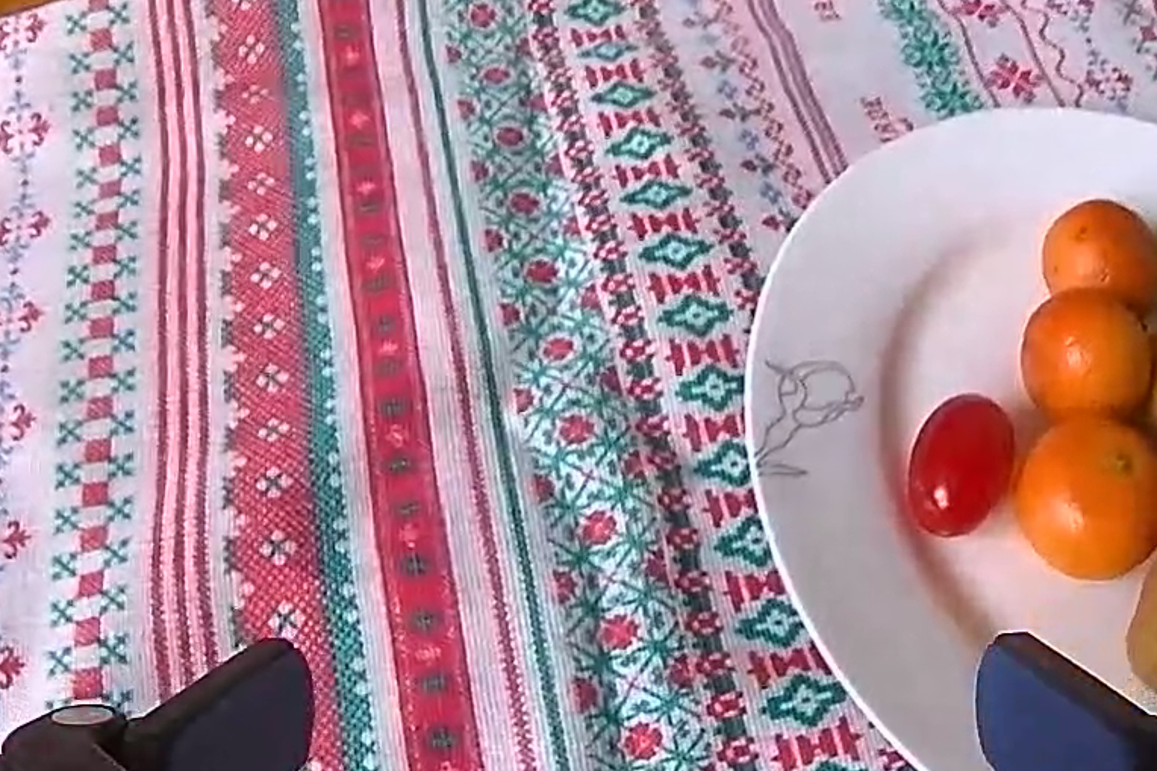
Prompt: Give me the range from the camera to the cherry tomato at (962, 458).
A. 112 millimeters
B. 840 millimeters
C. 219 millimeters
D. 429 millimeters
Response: C.

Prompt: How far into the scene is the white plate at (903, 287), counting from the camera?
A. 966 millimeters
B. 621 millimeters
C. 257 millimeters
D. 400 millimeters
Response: C.

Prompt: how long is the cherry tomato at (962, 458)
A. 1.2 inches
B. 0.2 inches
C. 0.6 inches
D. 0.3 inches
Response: A.

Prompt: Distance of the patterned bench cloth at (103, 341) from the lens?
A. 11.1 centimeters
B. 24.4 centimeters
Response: B.

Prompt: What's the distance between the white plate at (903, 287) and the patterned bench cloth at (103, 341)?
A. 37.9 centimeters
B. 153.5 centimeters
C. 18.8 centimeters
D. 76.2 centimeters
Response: C.

